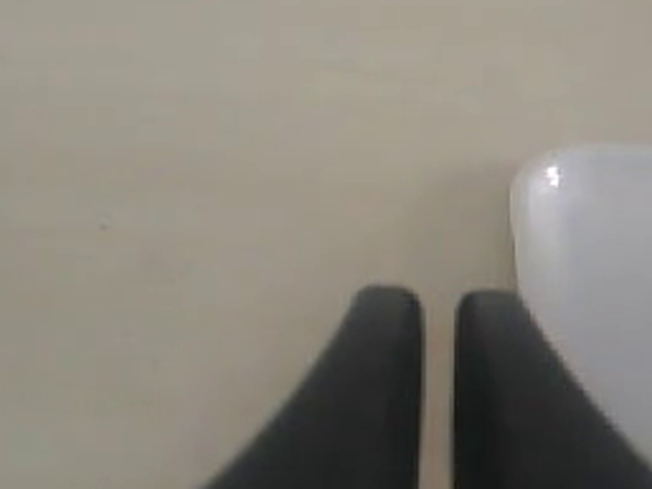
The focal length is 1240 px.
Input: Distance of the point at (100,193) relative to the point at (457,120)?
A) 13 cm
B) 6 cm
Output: A
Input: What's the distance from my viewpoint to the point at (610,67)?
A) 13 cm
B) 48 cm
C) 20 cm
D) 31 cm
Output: B
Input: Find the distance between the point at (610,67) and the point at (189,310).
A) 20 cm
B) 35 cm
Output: A
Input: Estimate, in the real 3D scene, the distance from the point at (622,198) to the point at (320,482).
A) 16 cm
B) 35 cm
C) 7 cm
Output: B
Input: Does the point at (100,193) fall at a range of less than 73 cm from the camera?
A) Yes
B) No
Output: A
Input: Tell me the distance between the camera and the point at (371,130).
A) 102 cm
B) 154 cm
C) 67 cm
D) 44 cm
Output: D
